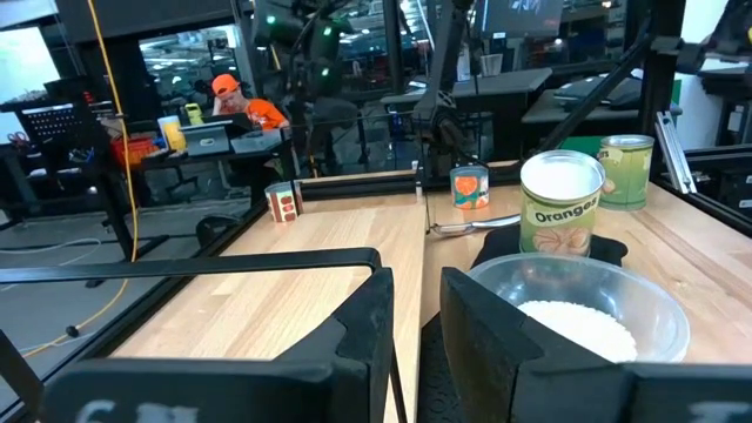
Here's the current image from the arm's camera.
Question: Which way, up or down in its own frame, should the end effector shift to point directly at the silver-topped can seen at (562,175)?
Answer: down

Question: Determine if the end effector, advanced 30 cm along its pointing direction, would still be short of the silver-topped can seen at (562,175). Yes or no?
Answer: no

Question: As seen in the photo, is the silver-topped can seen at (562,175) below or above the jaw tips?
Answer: above

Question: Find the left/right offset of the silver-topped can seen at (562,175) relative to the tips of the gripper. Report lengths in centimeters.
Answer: right 15.0 cm

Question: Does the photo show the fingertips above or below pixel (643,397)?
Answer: above

